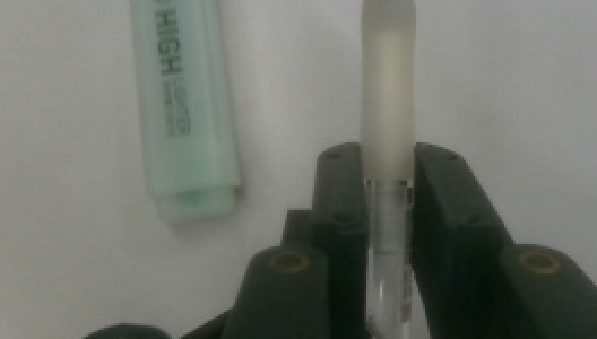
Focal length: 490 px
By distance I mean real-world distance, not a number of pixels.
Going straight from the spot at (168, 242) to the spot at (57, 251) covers 0.033 m.
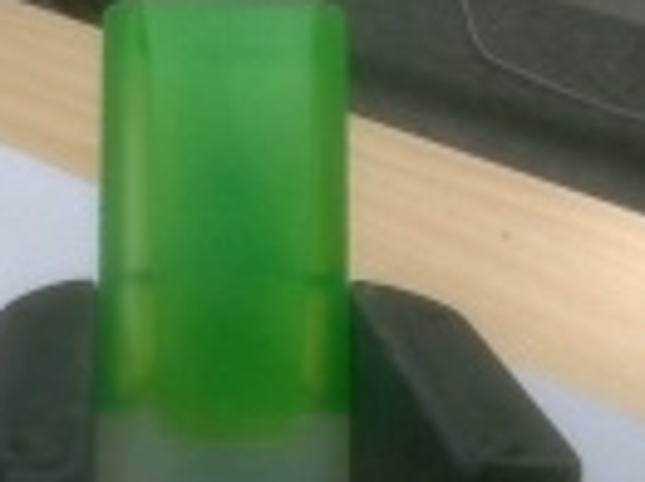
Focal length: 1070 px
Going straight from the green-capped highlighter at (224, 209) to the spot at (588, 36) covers 1.556 m.
